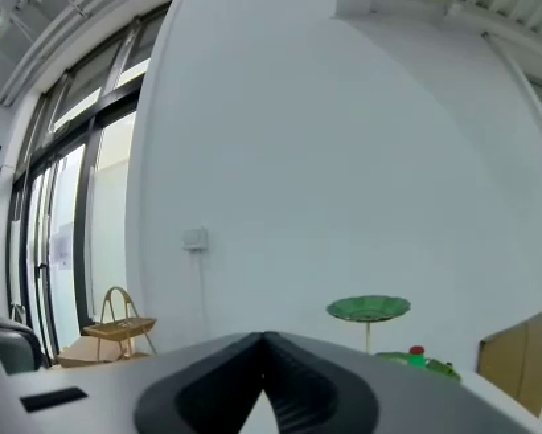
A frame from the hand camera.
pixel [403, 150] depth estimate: 671mm.
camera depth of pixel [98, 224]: 1293mm.
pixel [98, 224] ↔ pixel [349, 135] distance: 1804mm.
